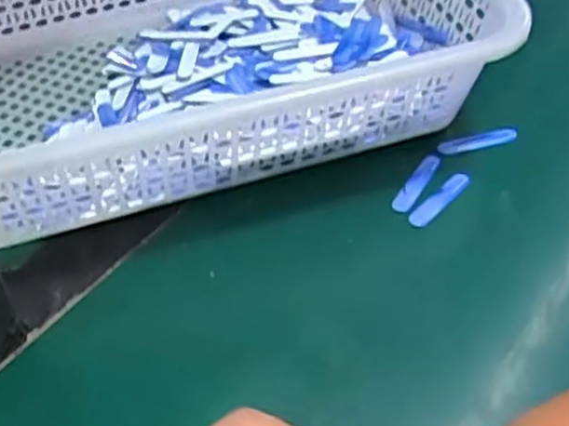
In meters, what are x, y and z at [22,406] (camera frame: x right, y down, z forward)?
(-0.123, 0.091, 0.342)

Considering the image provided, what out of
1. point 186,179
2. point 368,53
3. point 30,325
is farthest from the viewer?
point 368,53

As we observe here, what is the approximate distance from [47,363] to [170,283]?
0.079 m

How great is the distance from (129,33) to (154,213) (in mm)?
196

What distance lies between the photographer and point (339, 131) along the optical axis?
0.410 m

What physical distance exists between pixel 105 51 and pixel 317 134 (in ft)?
0.685

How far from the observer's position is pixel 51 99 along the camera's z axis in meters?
0.491

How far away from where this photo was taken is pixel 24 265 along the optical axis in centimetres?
38.1

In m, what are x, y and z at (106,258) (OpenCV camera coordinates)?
(-0.096, 0.024, 0.392)

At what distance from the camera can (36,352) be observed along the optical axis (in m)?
0.360

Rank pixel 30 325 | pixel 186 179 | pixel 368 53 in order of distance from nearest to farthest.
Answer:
pixel 30 325 → pixel 186 179 → pixel 368 53

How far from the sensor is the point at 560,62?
95.6 cm

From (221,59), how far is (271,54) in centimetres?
3.5

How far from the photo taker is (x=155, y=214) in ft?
1.341

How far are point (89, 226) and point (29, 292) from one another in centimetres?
5.3

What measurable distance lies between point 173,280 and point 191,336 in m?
0.045

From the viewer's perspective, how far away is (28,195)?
0.362 metres

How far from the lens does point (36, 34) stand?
1.745ft

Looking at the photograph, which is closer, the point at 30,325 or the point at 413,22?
the point at 30,325

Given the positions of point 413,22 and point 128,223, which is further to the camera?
point 413,22

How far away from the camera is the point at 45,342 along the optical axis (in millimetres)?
363

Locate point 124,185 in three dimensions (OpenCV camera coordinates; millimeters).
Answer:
(-85, -15, 381)
